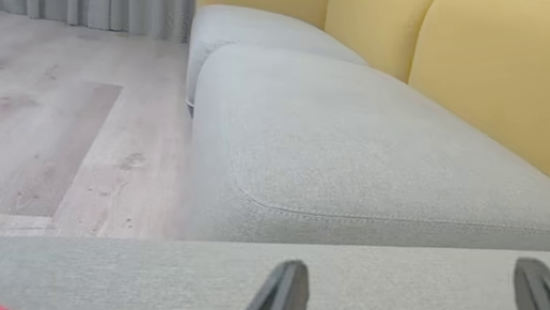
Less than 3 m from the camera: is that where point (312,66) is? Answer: yes
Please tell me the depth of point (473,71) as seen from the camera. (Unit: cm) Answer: 123.6 cm
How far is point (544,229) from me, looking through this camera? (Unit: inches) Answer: 24.5 in
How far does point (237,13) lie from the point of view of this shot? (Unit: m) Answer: 2.327 m
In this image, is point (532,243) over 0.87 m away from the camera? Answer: no
